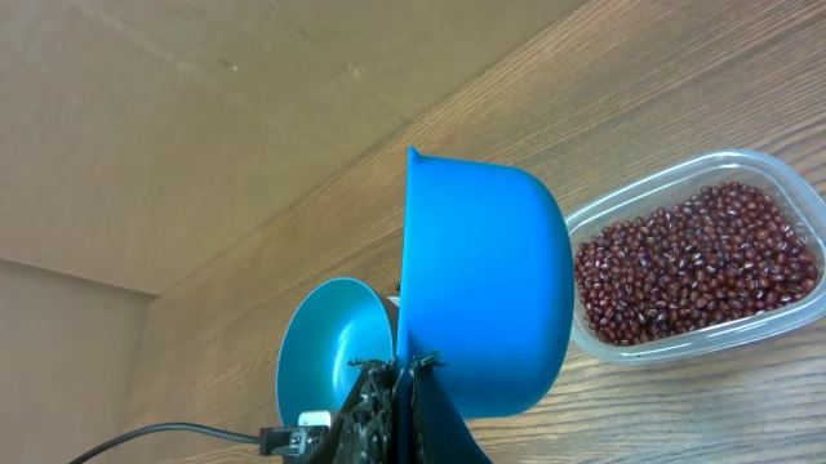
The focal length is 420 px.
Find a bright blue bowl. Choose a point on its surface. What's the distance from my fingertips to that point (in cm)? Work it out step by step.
Where the fingertips would meet: pixel (408, 383), depth ≈ 9.5 cm
Bright blue bowl: pixel (342, 324), depth ≈ 47.2 cm
Ahead = object depth - fingertip depth = 47.2 - 9.5 = 37.7 cm
Right of the fingertips ≈ -7.5 cm
Down from the fingertips ≈ 7.1 cm
Distance = √(ahead² + right² + down²) = √(37.7² + (-7.5)² + 7.1²) = 39.1 cm
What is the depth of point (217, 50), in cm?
48.1
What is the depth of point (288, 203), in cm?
73.8
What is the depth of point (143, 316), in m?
1.018
